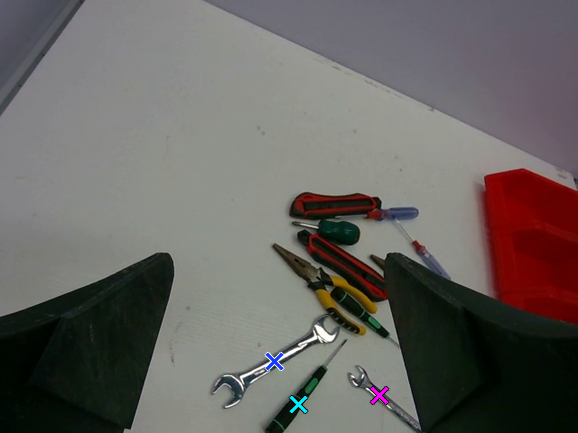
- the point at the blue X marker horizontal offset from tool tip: 13 millimetres to the left
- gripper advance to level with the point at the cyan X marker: 6 millimetres
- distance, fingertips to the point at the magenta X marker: 367 millimetres
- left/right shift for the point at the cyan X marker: 14 millimetres to the right
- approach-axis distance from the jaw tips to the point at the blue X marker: 49 millimetres
